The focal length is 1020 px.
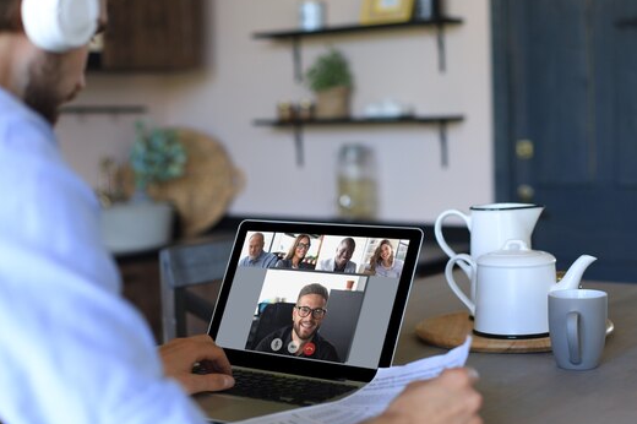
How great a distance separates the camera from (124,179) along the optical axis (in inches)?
180

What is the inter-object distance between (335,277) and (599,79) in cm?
249

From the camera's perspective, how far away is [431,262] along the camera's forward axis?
3.31 m

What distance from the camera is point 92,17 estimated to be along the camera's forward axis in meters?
0.88

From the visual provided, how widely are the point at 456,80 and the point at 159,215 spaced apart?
4.40ft

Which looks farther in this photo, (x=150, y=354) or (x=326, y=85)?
(x=326, y=85)

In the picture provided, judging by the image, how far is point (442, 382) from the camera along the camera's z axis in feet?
3.25

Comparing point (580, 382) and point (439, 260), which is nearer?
point (580, 382)

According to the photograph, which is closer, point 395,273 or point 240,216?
point 395,273

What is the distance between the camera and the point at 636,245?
3.54m

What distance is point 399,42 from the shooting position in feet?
12.9

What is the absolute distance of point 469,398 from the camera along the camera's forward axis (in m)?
0.98

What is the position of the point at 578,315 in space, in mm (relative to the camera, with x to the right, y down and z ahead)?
(330, 131, 1286)

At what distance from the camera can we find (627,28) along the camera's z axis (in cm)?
347

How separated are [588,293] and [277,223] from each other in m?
0.44

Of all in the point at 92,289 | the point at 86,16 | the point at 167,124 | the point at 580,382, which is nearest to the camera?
the point at 92,289

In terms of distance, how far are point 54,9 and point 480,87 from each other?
122 inches

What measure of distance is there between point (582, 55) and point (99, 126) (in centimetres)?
213

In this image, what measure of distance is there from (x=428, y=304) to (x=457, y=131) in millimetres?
2076

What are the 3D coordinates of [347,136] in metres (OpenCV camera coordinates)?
(0.12, -0.31, 4.14)

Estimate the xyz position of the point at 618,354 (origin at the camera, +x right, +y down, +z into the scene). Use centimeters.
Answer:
(41, 19, 138)

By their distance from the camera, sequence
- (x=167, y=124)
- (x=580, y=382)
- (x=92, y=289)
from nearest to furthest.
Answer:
(x=92, y=289), (x=580, y=382), (x=167, y=124)

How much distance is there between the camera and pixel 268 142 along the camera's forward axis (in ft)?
14.4
